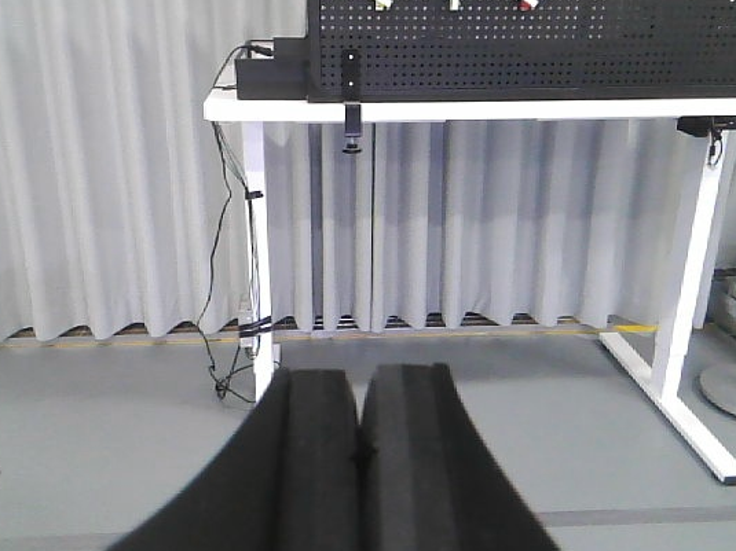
Looking at this photo, is the spot at pixel <13, 136> or the spot at pixel <563, 342> farther from where the picture was taken? Format: JSON

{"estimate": "spot at pixel <563, 342>"}

Determine whether the spot at pixel <92, 456> is positioned farther from the camera than the spot at pixel <402, 326>. Format: JSON

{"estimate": false}

Kindly provide the distance between the spot at pixel <13, 136> and the spot at pixel <402, 326>. Answer in metres. Format: JSON

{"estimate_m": 1.25}

So which is further, the spot at pixel <22, 514> or the spot at pixel <427, 300>? Format: JSON

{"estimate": "spot at pixel <427, 300>"}

Please report the distance between the lens and the spot at pixel <4, 252>. Answer in metres. Format: JSON

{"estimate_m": 2.00}

